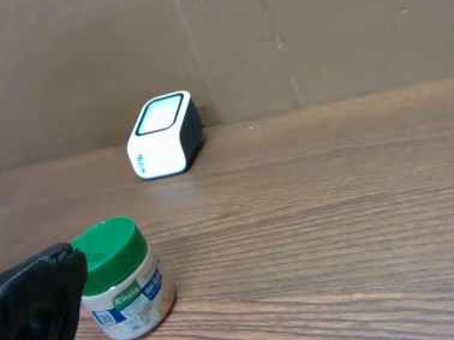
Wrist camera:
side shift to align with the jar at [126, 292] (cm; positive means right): -12.6
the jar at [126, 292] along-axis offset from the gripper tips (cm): 15.0
